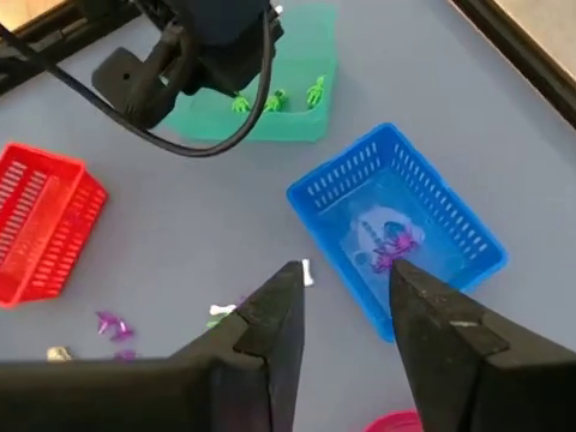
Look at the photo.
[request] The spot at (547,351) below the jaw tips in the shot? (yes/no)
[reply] yes
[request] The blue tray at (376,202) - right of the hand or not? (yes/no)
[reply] yes
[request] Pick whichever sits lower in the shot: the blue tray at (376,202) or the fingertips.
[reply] the fingertips
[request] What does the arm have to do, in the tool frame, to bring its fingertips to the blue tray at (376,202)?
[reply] right: 1.8 inches, down: 2.6 inches, forward: 10.4 inches
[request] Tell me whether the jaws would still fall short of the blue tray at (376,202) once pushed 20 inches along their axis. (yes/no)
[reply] no
